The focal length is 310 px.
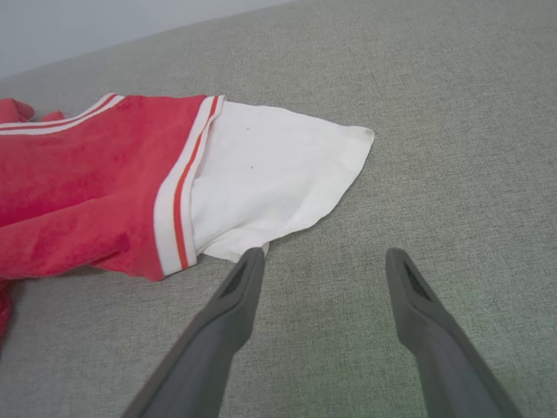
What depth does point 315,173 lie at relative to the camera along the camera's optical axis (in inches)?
7.24

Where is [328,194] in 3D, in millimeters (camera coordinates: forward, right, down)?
(179, 29, -8)

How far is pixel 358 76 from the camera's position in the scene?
233mm

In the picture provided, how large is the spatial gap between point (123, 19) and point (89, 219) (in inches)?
20.45

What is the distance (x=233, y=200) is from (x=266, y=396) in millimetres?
99

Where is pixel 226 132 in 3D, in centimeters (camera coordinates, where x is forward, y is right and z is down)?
(22.4, -3.6, -5.4)

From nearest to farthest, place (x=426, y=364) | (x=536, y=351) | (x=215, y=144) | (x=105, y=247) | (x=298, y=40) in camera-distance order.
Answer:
(x=426, y=364) < (x=536, y=351) < (x=105, y=247) < (x=215, y=144) < (x=298, y=40)

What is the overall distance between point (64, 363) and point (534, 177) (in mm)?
284

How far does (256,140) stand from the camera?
0.212 metres

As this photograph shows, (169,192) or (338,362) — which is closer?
(338,362)

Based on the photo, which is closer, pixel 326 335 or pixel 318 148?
pixel 326 335

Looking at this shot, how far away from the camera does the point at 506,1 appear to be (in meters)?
0.259

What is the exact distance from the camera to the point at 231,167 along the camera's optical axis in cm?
20.0

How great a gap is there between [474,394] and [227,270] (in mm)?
140

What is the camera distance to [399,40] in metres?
0.248

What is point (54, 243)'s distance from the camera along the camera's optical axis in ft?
0.572

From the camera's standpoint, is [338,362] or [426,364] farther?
[338,362]

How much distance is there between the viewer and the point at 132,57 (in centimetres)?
33.5

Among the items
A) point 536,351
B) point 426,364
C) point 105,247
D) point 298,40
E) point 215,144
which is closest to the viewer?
point 426,364

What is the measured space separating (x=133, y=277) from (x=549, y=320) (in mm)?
222

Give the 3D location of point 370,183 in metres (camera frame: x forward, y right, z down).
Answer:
(0.182, 0.056, -0.015)

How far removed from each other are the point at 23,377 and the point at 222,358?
175 millimetres

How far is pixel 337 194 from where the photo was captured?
179mm
